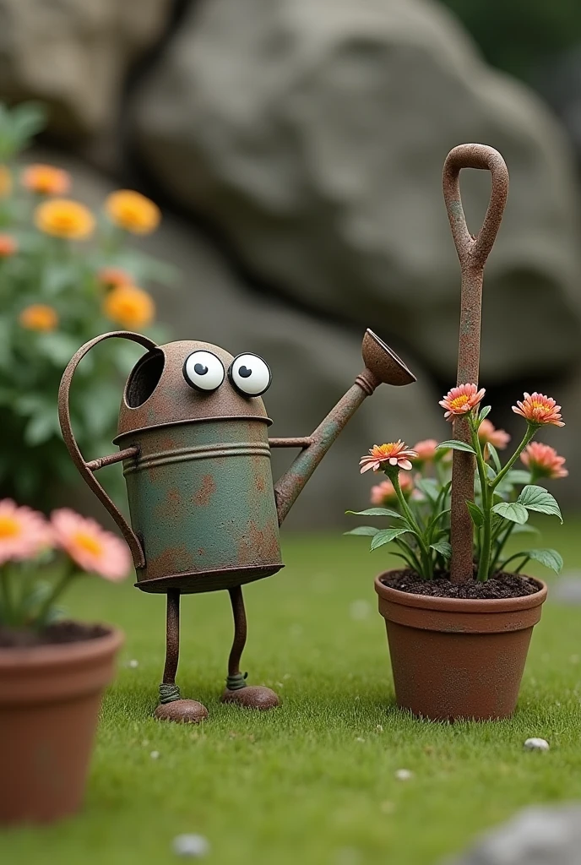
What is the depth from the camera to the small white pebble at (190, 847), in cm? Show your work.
Edges: (171, 844), (210, 847)
True size parallel to the image plane ≈ 5.8 cm
Apparent size = √((210 - 171)² + (847 - 844)²) = 39 px
Focal length ≈ 970 px
Distance = focal length · true size / apparent size = 970 · 5.8 / 39 = 144.3 cm
